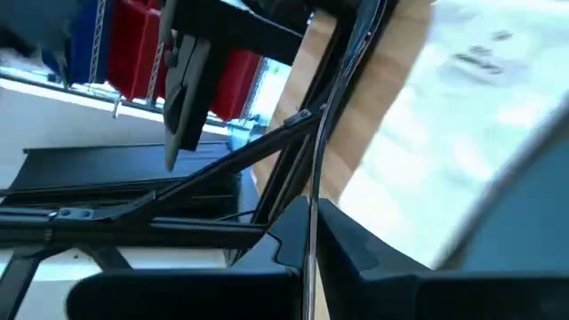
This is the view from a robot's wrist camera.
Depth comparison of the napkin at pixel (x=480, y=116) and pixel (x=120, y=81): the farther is pixel (x=120, y=81).
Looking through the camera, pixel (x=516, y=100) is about twenty centimetres away.
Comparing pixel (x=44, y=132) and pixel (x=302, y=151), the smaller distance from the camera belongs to pixel (x=302, y=151).
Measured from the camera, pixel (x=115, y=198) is two hundred fifty-one centimetres away.
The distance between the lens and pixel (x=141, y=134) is three hundred one centimetres.
